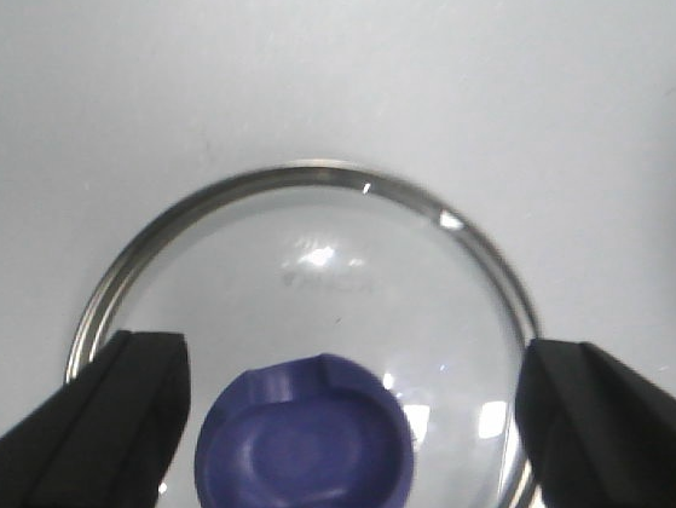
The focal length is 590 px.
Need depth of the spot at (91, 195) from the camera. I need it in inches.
8.4in.
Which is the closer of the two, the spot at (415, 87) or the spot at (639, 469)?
The spot at (639, 469).
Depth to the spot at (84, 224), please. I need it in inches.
8.4in.
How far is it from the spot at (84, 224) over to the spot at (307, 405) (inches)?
4.2in.
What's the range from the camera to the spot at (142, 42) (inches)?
8.2in.
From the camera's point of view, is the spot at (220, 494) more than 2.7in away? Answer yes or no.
Yes.
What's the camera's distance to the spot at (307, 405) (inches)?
6.6in.
